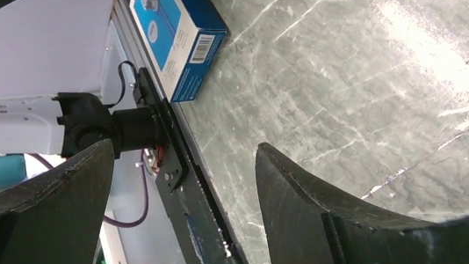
Q: How far forward until the jaws are level with the box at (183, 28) in meters? Use a full sentence.
A: The approach-axis offset between the TCP and the box is 0.215 m.
